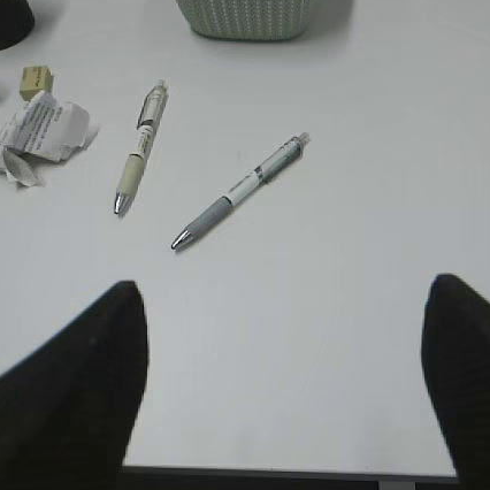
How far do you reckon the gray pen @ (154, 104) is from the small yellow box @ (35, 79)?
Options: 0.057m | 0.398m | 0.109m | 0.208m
0.109m
